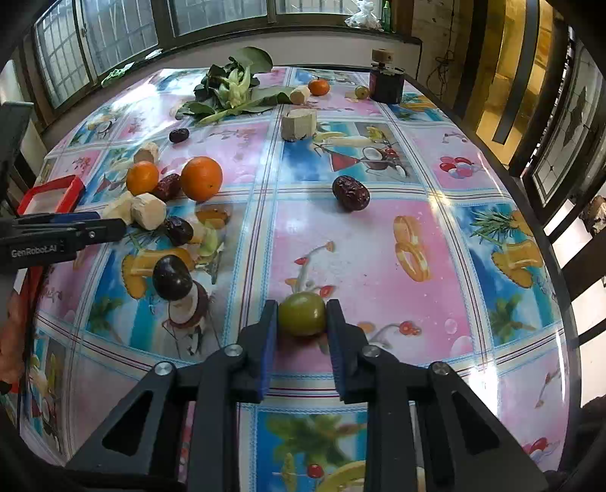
the point at x=464, y=83 distance from viewpoint = 73.5cm
3D dist the point at x=450, y=150 to the point at x=464, y=83 = 113.4cm
the point at x=344, y=130 camera depth = 23.0cm
distance the point at x=339, y=69 to the point at x=344, y=130 = 33.7cm
the point at x=450, y=150 or the point at x=494, y=180 in front = the point at x=494, y=180
distance camera to the point at x=339, y=69 = 41.3cm
dist the point at x=228, y=301 to the point at x=494, y=180 = 26.7cm
